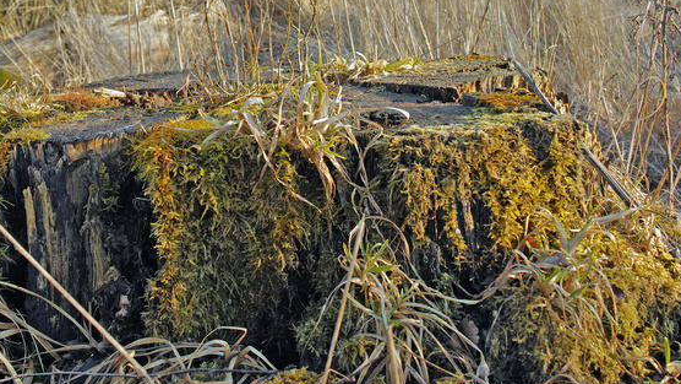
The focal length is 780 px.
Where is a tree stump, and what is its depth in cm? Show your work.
Pixel: (276, 204)
Endpoints: (16, 233), (579, 145)
Size in the image = sqrt((579 - 16)^2 + (233 - 145)^2) = 570 px
Actual size: about 46.3 cm
Distance = focal length * actual size / size in the image = 780 * 46.3 / 570 = 63.4 cm
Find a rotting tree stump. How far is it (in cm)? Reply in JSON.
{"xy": [336, 241], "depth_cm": 62.9}
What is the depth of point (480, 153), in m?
0.615
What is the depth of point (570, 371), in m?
0.537
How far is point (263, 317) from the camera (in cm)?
63.9
